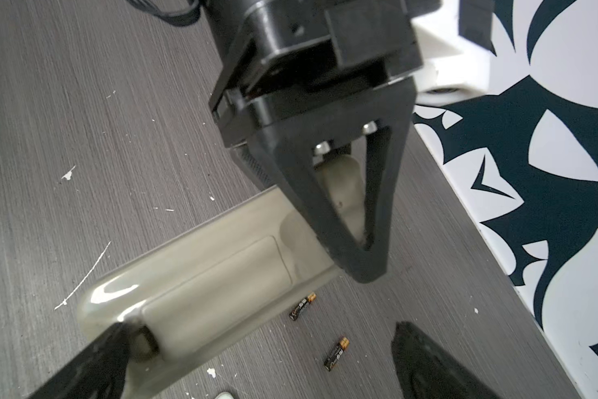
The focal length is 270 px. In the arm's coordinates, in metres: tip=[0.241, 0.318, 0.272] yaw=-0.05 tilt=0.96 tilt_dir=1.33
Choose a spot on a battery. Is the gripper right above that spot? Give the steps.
Battery: at (340, 348)
Where the gripper would land: (248, 335)
Offset right in the picture ≈ 0.177 m
Offset up in the picture ≈ -0.019 m
Picture right, in the arm's axes = (cos(yaw), sin(yaw)) = (cos(-0.05), sin(-0.05)) = (0.999, -0.050)
Picture up, in the arm's axes = (-sin(yaw), cos(yaw)) = (0.050, 0.999)
Move = offset right × picture right + offset up × picture up = 0.177 × (0.999, -0.050) + (-0.019) × (0.050, 0.999) = (0.176, -0.028) m
New position = tip + move = (0.241, 0.318) + (0.176, -0.028) = (0.417, 0.290) m
Length of the move = √(0.176² + (-0.028)²) = 0.178 m
Lined up (within 0.02 m)? 0.178 ≥ 0.02, so no
